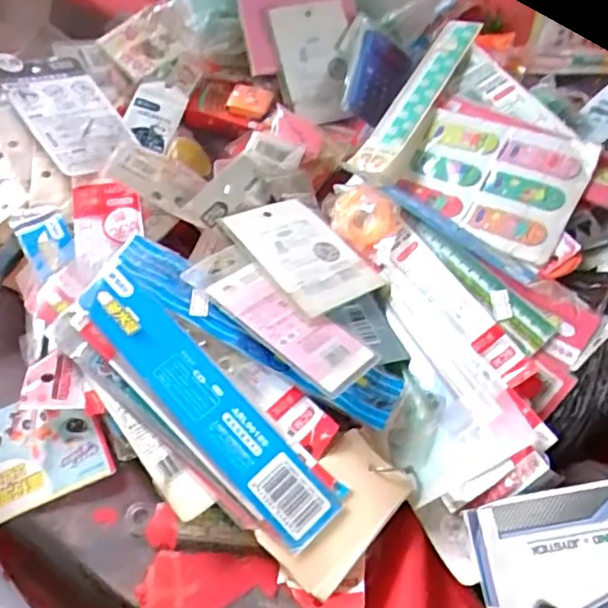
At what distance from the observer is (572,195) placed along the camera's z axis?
19.06 inches

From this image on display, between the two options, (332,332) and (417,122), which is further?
(417,122)

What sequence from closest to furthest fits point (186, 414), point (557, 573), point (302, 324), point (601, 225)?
point (557, 573) < point (186, 414) < point (302, 324) < point (601, 225)

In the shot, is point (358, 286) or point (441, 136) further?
point (441, 136)

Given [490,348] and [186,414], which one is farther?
[490,348]

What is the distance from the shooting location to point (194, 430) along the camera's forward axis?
39.0 centimetres

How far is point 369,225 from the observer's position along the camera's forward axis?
0.509m

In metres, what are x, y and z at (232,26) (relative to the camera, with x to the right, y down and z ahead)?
(-0.078, -0.305, 0.673)

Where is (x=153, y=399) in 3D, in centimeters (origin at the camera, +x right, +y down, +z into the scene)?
(-9.8, 6.2, 39.9)

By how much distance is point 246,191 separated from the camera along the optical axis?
0.520 m

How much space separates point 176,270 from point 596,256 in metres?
0.322

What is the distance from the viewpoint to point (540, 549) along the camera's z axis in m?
0.329

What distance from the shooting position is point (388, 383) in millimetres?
430

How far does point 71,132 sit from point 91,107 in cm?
4.1

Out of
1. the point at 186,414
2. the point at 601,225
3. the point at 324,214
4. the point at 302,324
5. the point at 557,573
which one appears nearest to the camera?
the point at 557,573

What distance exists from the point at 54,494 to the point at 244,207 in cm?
25.9

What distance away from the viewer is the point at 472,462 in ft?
1.287

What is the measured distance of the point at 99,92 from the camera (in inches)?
21.95

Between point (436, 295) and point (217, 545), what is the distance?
0.238m

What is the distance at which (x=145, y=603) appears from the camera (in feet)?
1.195

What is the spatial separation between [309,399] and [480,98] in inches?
13.59

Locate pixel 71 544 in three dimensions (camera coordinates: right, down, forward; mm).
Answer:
(-144, 149, 381)

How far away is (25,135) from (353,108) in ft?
1.059
